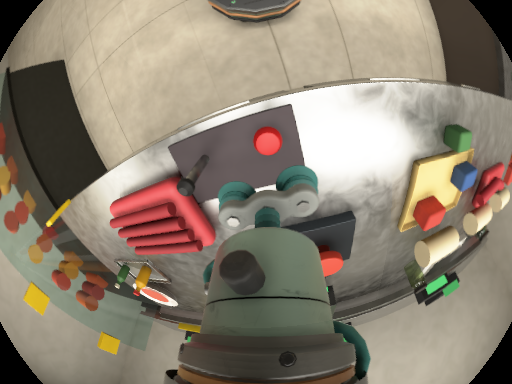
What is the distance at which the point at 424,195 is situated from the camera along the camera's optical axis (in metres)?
0.31

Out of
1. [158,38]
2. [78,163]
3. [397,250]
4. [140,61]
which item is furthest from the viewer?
[78,163]

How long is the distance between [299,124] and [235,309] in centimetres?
26.6

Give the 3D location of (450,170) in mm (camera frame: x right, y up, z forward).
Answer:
(550, 61, 260)

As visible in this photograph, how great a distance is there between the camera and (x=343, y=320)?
3.329ft

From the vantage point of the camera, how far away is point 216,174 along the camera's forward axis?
0.30 m

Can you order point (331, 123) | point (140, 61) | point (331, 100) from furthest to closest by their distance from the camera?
point (140, 61) > point (331, 123) > point (331, 100)

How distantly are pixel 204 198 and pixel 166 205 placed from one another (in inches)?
3.16

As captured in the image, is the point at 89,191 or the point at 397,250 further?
the point at 397,250

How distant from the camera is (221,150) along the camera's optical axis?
0.898 ft

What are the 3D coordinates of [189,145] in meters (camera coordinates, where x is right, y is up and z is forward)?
(-0.112, 0.078, 0.269)

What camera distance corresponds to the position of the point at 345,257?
412 mm

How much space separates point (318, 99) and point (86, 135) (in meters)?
2.00

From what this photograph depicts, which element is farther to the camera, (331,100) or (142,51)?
(142,51)

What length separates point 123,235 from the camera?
0.33m

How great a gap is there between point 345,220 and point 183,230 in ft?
1.11

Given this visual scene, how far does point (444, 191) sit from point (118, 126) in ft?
6.53

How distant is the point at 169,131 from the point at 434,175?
4.771 feet

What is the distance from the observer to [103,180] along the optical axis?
1.086 feet

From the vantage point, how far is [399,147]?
0.26m

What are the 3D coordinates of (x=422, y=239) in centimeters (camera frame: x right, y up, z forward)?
(58.3, -16.6, 38.8)

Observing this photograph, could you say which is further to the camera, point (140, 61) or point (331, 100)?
point (140, 61)

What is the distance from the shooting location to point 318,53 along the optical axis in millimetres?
785
